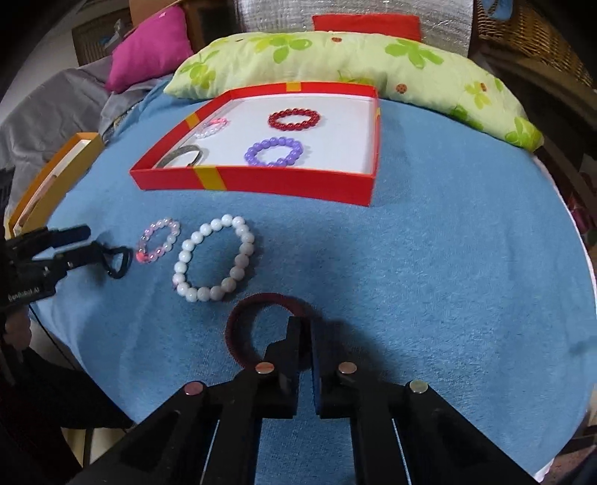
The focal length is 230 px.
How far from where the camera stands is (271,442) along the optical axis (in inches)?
3.91

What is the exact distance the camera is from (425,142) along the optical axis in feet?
0.75

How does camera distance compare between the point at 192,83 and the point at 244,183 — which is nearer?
the point at 244,183

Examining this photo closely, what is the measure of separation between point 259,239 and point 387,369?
4.70 inches

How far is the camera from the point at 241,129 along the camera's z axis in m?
0.26

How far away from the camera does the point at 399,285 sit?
136 millimetres

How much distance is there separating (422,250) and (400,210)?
3.9cm

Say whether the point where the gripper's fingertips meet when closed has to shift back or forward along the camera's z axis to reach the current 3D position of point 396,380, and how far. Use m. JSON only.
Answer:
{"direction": "back", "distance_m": 0.022}

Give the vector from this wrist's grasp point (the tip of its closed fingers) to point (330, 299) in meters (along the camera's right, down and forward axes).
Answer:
(0.015, -0.015, 0.006)

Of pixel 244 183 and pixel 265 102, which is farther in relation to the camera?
pixel 265 102

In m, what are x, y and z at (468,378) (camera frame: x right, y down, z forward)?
(0.102, 0.071, 0.101)

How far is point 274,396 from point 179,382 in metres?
0.09

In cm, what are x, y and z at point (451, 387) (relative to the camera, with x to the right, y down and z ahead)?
(8.9, 7.4, 10.1)

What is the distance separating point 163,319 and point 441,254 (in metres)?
0.20

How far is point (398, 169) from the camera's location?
197mm

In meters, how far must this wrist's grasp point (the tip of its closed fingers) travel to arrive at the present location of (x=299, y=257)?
0.05

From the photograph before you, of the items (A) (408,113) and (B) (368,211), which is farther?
(A) (408,113)

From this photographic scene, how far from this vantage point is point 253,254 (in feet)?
0.51

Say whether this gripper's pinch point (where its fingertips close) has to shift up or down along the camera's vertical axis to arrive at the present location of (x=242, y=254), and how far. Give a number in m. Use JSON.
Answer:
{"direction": "up", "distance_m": 0.042}

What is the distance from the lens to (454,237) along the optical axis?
0.499 feet

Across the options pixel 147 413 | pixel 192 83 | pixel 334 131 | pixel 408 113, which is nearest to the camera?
pixel 147 413

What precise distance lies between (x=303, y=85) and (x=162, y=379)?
0.43 m

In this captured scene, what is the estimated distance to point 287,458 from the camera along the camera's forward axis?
0.308ft

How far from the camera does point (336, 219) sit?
166mm

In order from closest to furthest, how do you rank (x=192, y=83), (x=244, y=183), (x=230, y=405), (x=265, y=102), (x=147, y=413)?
(x=230, y=405)
(x=147, y=413)
(x=244, y=183)
(x=265, y=102)
(x=192, y=83)

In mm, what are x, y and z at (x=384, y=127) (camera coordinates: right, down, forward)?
(106, -177, 246)

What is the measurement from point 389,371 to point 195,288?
13.3 centimetres
